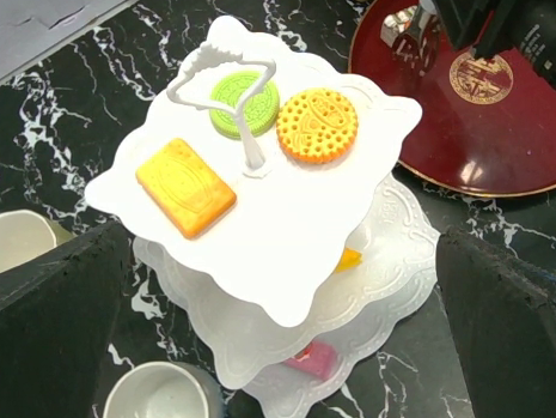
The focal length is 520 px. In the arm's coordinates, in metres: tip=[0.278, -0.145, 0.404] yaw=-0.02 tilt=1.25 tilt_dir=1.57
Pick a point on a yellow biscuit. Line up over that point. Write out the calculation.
Yellow biscuit: pixel (187, 188)
Where the gripper would land: (300, 293)
Offset right in the picture ≈ -0.064 m
Offset up in the picture ≈ 0.059 m
Picture right, in the arm's axes = (cos(yaw), sin(yaw)) = (cos(-0.02), sin(-0.02)) = (1.000, -0.020)
Picture up, in the arm's axes = (-sin(yaw), cos(yaw)) = (0.020, 1.000)
Move = offset right × picture right + offset up × picture up = -0.064 × (1.000, -0.020) + 0.059 × (0.020, 1.000) = (-0.063, 0.060) m
Goal = tip + move = (0.278, -0.145) + (-0.063, 0.060) = (0.215, -0.085) m
Distance to move = √((-0.063)² + 0.060²) = 0.087 m
Lined up before moving (within 0.02 m)? 0.087 ≥ 0.02, so no
